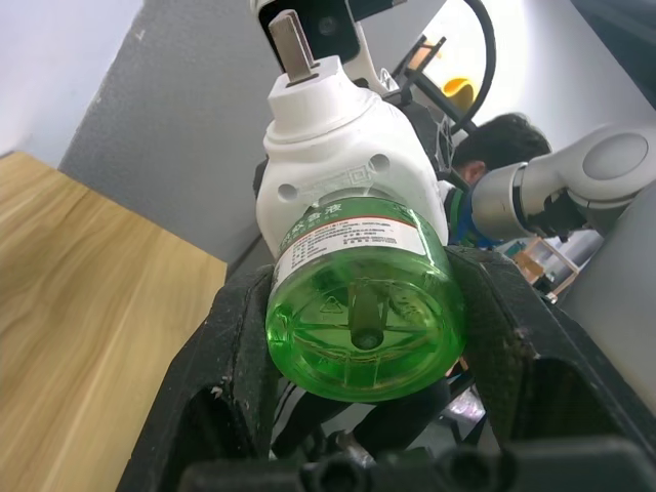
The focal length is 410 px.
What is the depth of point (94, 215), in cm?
44.1
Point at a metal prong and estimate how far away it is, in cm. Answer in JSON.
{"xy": [294, 64], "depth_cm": 11.4}
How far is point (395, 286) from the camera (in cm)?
8.2
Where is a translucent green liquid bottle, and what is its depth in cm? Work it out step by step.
Pixel: (365, 312)
Opposite edges: (270, 299), (461, 299)
Apparent size = 461 - 270 = 191 px
Physical size: about 3.9 cm
Distance = focal length * physical size / apparent size = 410 * 3.9 / 191 = 8.4 cm
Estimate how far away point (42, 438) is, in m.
0.245
